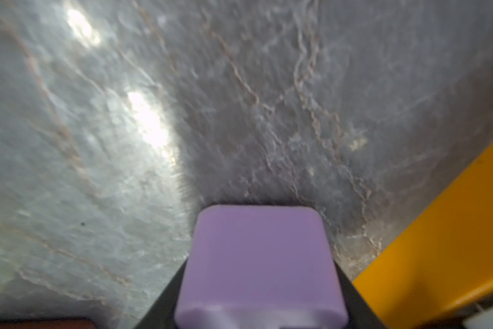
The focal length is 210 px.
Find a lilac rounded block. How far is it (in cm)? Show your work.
Pixel: (254, 258)
Opposite edges: (185, 269), (334, 269)
Apparent size = 334 − 185 = 149 px
Actual size ≈ 4.9 cm
Distance from the camera = focal length × actual size ÷ apparent size = 210 × 4.9 ÷ 149 = 6.9 cm
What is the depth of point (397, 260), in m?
0.11
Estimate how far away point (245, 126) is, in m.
0.06
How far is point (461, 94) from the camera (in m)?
0.06
